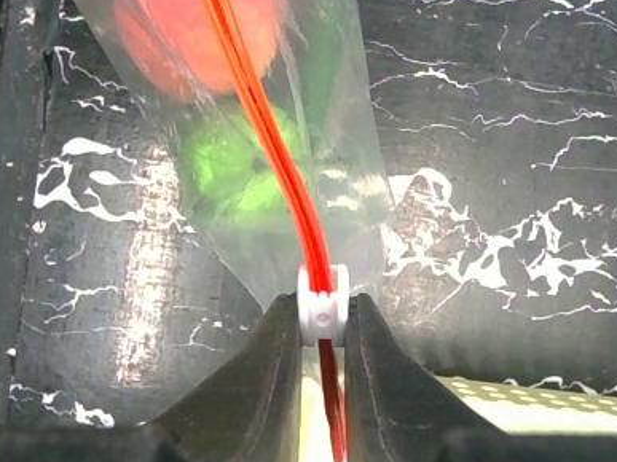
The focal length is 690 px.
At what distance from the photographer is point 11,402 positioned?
36.8 centimetres

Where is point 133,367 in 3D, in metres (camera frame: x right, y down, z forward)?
(-0.091, 0.071, 0.366)

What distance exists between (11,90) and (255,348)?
31.4 cm

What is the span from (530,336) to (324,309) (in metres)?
0.259

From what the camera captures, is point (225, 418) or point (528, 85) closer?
point (225, 418)

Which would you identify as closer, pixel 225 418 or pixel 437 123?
pixel 225 418

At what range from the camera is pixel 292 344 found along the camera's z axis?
0.115 metres

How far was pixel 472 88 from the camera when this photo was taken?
1.183 feet

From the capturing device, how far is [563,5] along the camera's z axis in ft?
1.178

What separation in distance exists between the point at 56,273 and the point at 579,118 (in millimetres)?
287

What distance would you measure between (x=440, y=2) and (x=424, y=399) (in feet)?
1.024

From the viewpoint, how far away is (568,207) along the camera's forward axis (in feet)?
1.185

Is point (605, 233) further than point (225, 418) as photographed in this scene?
Yes

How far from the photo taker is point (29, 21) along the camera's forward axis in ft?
1.210

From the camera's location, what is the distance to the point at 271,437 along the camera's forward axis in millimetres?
75

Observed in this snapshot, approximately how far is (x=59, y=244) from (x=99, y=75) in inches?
3.57

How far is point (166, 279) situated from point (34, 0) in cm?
16.4

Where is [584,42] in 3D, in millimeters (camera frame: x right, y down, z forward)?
(147, -100, 359)

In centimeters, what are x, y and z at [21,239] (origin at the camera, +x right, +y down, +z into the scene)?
(-15.2, 0.4, 37.0)

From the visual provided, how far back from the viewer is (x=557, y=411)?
290mm

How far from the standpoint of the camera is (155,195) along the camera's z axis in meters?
0.364
